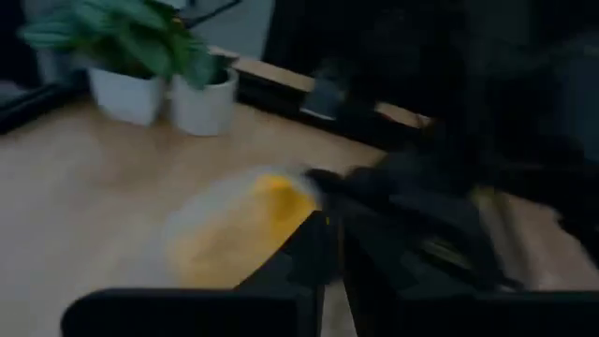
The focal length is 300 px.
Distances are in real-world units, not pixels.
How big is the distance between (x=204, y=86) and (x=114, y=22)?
0.333ft

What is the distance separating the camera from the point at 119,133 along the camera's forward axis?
356 mm

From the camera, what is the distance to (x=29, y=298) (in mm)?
212

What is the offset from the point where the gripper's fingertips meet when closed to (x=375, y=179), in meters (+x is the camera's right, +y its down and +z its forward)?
(0.041, -0.013, 0.102)

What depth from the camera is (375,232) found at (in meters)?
0.086

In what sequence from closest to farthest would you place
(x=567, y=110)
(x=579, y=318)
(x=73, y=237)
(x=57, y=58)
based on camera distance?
1. (x=579, y=318)
2. (x=567, y=110)
3. (x=73, y=237)
4. (x=57, y=58)

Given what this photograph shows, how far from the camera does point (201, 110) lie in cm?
37.0

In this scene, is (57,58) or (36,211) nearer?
(36,211)

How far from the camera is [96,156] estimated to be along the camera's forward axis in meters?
0.321

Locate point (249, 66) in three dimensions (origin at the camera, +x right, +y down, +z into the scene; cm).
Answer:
(-9.7, -19.3, 56.0)

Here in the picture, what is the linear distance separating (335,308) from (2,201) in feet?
0.990

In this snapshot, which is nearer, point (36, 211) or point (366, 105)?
point (36, 211)

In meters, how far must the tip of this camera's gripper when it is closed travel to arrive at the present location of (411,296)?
0.058

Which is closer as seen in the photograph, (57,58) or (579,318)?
(579,318)

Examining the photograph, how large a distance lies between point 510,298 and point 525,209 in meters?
0.538

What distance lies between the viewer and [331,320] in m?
0.258

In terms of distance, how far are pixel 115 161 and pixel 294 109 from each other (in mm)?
253

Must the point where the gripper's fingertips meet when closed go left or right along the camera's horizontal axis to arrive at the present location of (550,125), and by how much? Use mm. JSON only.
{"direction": "right", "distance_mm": 122}

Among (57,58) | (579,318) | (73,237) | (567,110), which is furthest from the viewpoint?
(57,58)

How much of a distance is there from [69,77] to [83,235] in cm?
23.3

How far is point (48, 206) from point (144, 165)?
0.300ft

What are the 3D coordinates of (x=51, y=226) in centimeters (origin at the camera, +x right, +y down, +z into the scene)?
(-21.1, 4.6, 25.3)

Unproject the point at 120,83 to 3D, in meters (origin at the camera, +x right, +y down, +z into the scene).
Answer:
(-0.203, -0.097, 0.335)

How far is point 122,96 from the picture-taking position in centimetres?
34.9

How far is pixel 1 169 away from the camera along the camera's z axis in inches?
11.01

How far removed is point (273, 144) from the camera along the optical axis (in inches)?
16.51

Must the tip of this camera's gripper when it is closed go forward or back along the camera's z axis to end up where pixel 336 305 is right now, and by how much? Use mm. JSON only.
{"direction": "forward", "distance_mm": 158}
